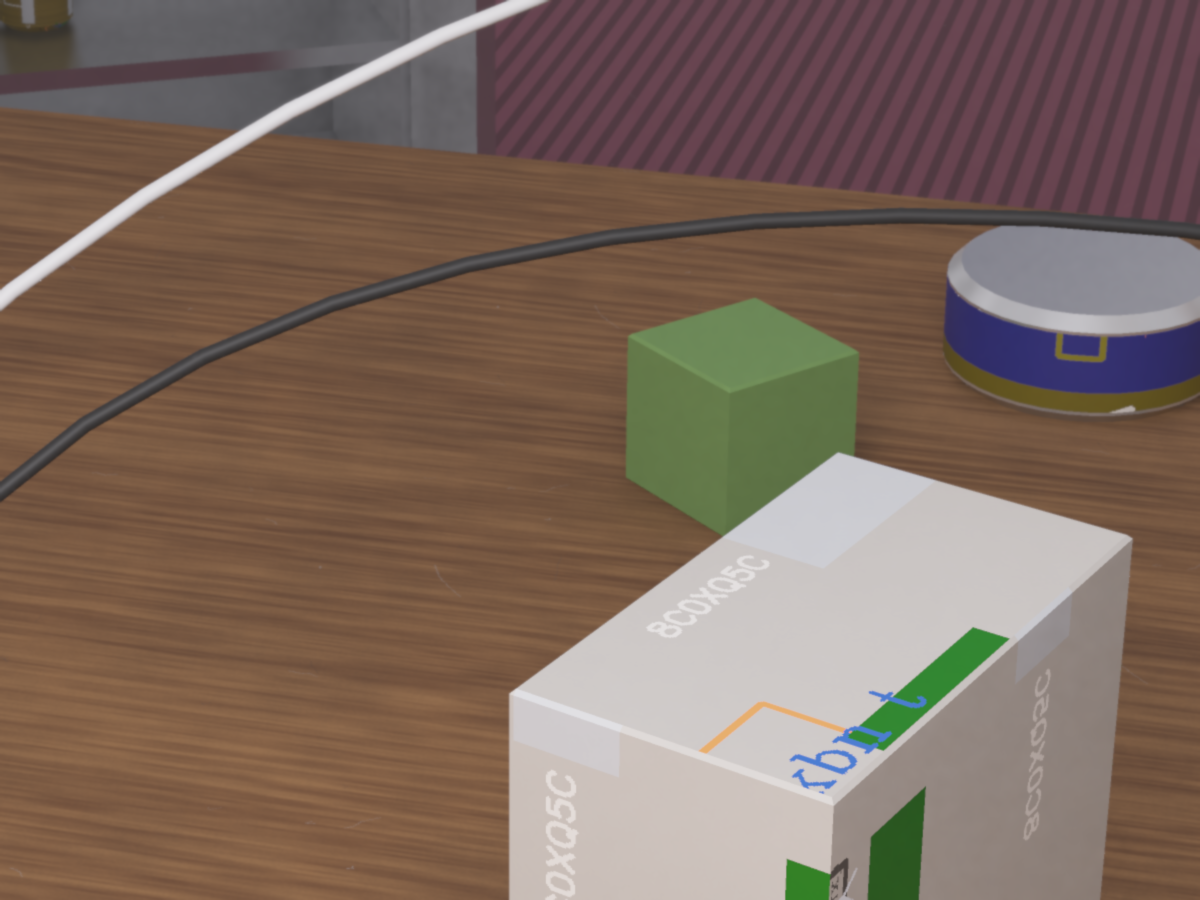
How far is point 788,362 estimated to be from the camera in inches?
36.65

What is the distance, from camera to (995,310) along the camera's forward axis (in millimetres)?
1002

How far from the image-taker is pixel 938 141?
3.110m

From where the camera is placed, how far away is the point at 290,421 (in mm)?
1001

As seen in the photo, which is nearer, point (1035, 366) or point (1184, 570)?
point (1184, 570)

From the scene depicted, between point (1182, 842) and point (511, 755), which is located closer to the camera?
point (511, 755)

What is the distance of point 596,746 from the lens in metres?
0.515

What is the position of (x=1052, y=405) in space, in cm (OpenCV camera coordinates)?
(13.5, -1.3, 100.2)

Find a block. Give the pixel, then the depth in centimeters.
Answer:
[735,409], 91.8 centimeters

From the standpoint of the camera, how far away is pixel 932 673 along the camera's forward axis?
0.527 metres

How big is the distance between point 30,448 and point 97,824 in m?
0.209

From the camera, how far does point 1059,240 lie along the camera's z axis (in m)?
1.043

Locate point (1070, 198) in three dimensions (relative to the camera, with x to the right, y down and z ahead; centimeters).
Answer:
(42.0, -22.4, 298.5)

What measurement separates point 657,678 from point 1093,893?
11.7 centimetres

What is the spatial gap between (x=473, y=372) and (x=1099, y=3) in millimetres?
2545

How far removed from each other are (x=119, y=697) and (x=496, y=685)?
96 millimetres

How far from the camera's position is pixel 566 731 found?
517 millimetres
